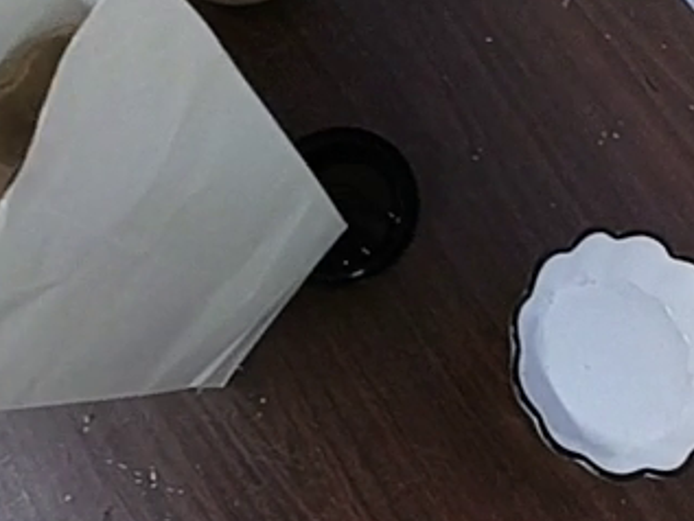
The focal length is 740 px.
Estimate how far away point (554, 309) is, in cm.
42.5
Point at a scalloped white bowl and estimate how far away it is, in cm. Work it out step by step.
Location: (627, 353)
Edges: (616, 237), (636, 473)
Span in the image = sqrt((636 - 616)^2 + (473 - 237)^2) = 237 px
Real span: about 13.2 cm
Depth = focal length * real span / span in the image = 740 * 13.2 / 237 = 41.2 cm
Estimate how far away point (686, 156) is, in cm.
48.5
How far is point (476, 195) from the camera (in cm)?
44.5
